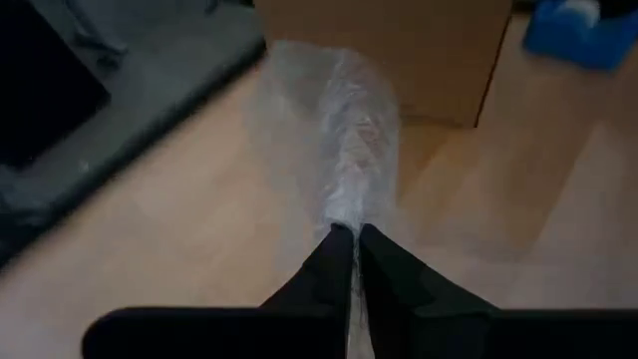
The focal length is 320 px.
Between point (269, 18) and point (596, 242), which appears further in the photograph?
point (269, 18)

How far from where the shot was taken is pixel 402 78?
37.8 centimetres

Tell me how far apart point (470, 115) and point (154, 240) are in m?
0.400

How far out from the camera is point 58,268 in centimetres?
36.8

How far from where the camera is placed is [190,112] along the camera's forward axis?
0.496 meters

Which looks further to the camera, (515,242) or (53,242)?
(53,242)

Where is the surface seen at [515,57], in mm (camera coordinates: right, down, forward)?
(277, -178, 455)

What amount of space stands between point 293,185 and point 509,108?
0.946 ft

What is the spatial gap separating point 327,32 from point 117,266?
35.4cm

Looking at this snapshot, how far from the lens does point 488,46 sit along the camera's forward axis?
304 millimetres

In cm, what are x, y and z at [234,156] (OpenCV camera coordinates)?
(-11.5, -3.5, 42.9)

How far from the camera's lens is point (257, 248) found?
0.348m

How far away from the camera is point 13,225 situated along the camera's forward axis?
1.289 ft

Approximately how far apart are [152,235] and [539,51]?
0.574 metres

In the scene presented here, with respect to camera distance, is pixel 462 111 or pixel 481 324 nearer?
pixel 481 324

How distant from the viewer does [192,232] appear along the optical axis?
0.371 meters

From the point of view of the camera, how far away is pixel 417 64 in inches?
13.95

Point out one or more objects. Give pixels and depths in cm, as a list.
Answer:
- box [400, 40]: 34.0 cm
